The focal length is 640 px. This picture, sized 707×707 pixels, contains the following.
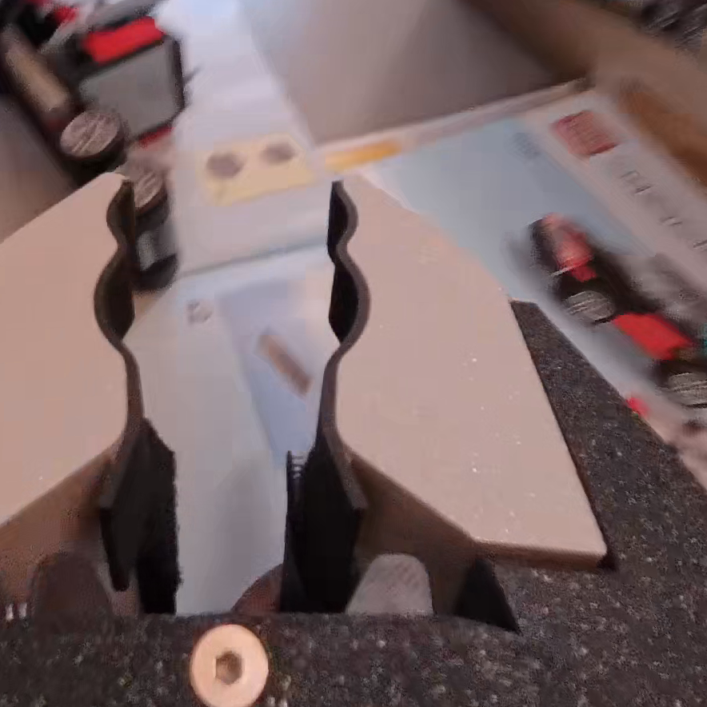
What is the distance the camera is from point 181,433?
174 millimetres

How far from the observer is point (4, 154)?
20.1cm

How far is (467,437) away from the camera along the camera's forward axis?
80mm

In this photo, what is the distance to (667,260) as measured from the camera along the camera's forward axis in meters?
0.240

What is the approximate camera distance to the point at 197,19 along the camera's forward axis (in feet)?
0.845

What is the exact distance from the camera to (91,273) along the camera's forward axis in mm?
91

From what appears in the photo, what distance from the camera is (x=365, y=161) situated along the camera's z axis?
235 mm

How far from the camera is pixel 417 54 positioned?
0.274 meters
